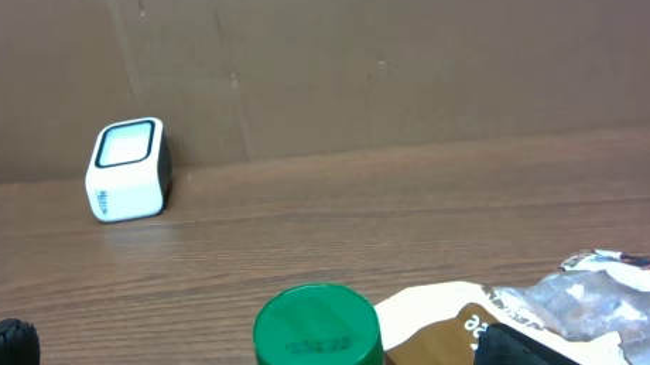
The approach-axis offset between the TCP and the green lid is 0.10 meters.
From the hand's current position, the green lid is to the right.
